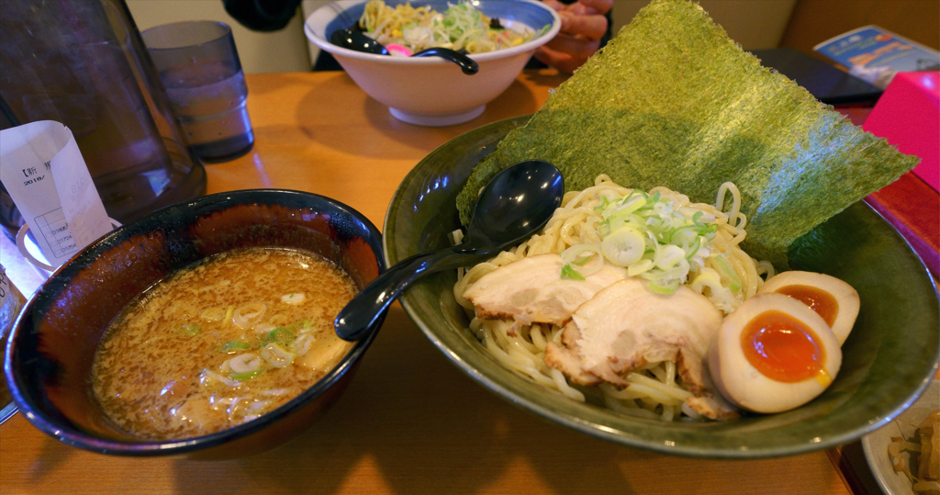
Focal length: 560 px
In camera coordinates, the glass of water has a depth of 40.5 centimeters.
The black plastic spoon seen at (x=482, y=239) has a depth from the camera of 27.9 centimeters.
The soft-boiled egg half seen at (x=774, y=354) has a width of 4.4 centimeters.
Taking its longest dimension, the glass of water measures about 10.7 centimeters.
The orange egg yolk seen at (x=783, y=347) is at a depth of 21.0 centimeters.
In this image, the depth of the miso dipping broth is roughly 23.4 centimeters.
